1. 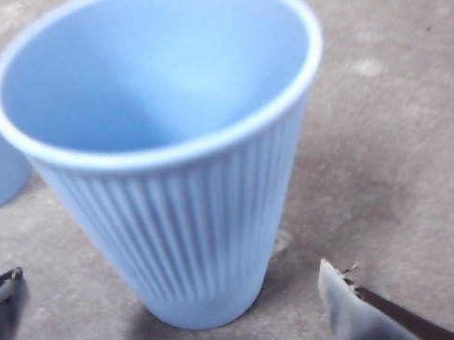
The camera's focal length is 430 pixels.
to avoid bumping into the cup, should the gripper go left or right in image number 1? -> right
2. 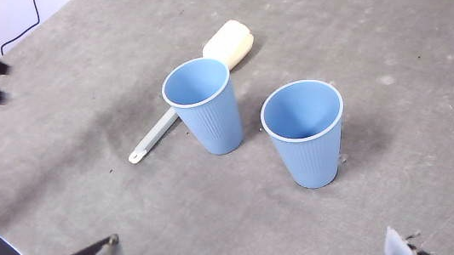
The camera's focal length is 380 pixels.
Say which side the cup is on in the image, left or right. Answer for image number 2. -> right
